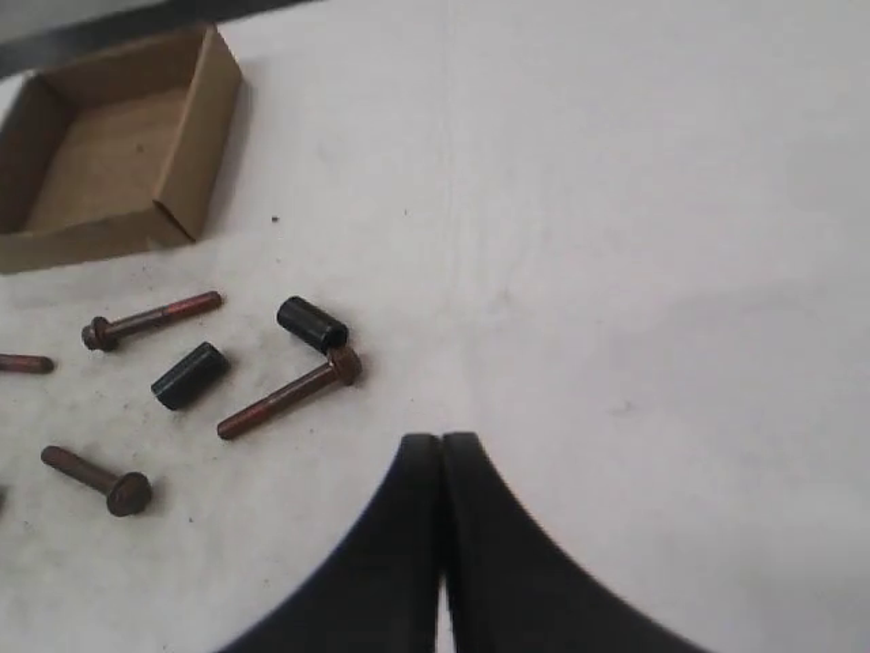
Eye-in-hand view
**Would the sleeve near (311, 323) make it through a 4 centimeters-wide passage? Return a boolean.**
True

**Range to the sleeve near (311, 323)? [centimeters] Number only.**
32

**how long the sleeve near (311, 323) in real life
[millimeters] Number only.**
38

